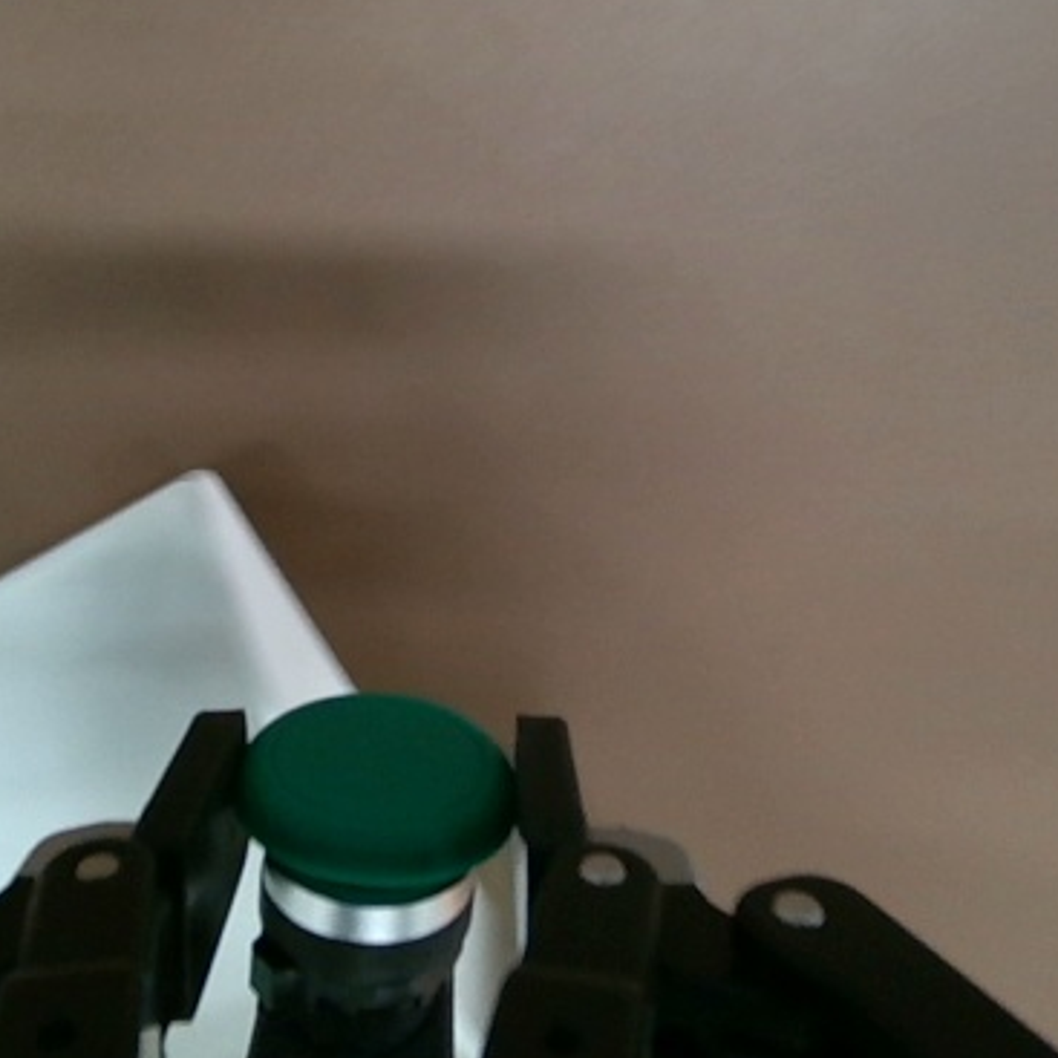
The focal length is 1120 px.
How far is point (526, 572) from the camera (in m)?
0.373
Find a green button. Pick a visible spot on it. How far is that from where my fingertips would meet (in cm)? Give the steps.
Where the fingertips would meet: at (386, 785), depth ≈ 16.4 cm
Green button: at (379, 794), depth ≈ 14.6 cm
Ahead = object depth − fingertip depth = 14.6 − 16.4 = -1.8 cm
Right of the fingertips ≈ 0.0 cm
Down from the fingertips ≈ -0.5 cm
Total distance = √(ahead² + right² + down²) = √((-1.8)² + 0.0² + (-0.5)²) = 1.9 cm
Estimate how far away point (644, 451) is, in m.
0.362
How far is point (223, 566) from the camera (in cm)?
28.5
